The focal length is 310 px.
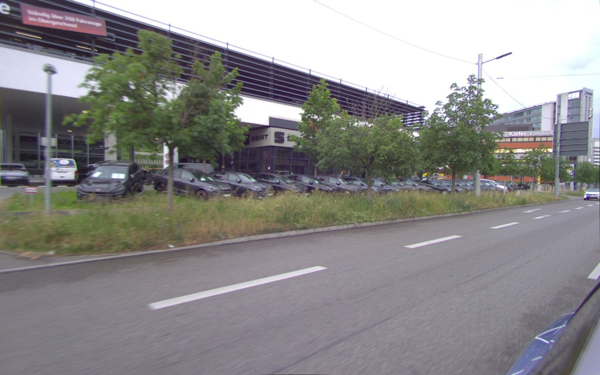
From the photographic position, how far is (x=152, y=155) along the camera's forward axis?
8.93 metres

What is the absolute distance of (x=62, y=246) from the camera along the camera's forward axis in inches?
264

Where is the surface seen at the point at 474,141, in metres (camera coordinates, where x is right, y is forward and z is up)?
(11.84, 20.62, 2.72)

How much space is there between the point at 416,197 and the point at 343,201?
17.9 feet

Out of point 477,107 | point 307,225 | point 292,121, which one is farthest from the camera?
point 292,121

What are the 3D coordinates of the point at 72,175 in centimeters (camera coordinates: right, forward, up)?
(-1611, 2237, 58)

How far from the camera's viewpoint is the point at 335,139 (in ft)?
45.5

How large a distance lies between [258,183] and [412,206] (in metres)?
8.28

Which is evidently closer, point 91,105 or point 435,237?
point 91,105

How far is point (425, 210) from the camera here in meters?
15.3

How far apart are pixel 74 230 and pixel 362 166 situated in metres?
11.6

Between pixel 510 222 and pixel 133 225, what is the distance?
13927 millimetres

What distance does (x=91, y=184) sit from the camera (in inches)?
500

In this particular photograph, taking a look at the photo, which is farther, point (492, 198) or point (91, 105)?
point (492, 198)

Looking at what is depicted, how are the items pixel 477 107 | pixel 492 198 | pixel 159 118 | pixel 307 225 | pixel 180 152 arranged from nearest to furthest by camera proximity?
pixel 159 118 → pixel 180 152 → pixel 307 225 → pixel 477 107 → pixel 492 198

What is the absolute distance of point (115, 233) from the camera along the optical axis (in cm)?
722

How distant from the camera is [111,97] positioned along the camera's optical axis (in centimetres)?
750

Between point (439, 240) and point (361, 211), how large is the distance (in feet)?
15.6

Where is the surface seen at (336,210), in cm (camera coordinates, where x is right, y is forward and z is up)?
(151, 1157, -96)

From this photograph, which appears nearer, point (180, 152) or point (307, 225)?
point (180, 152)

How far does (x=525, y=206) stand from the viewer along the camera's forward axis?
24184 millimetres

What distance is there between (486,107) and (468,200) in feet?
19.8

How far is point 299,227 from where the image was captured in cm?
987
